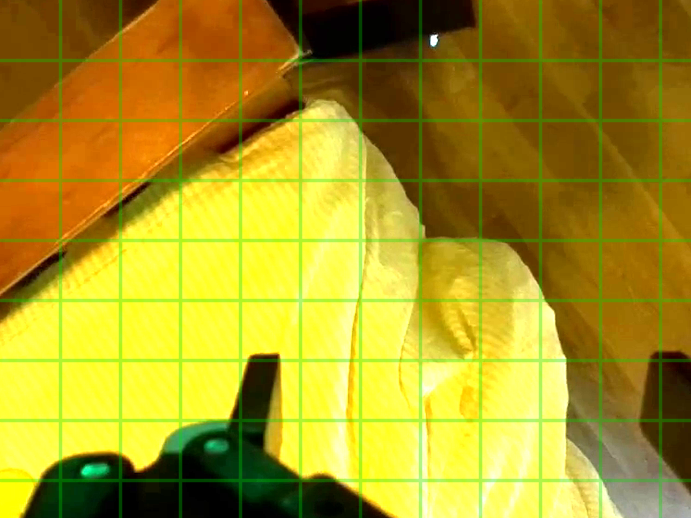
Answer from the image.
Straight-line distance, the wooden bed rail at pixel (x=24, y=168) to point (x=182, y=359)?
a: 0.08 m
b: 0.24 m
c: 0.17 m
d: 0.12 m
c
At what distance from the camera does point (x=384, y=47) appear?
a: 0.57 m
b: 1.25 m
b
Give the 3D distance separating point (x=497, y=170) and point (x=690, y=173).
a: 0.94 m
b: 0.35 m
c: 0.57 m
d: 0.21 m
b
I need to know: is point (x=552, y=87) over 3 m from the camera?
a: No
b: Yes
a
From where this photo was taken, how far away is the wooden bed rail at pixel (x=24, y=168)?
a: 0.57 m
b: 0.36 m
b
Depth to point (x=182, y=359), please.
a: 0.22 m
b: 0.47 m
b
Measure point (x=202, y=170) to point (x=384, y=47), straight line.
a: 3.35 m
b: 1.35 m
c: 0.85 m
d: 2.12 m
c
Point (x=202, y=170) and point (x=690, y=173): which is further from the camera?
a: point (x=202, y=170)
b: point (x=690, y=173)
b
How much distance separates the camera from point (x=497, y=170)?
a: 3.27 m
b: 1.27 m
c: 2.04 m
b
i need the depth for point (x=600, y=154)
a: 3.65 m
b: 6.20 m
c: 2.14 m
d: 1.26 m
d
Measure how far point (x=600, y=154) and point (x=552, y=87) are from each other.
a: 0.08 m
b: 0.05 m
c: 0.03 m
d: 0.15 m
d
